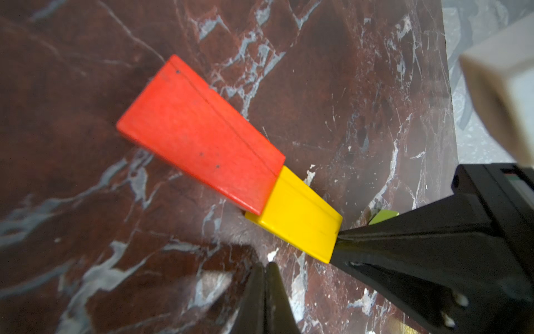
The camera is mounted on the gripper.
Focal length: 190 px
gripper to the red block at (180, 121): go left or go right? left
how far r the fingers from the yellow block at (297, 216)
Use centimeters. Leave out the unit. 3.1
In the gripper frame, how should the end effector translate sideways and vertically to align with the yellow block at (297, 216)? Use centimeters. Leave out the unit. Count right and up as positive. 1.6, 2.3
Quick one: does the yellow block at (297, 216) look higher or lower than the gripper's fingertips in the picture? higher
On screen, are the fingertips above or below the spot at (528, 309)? above
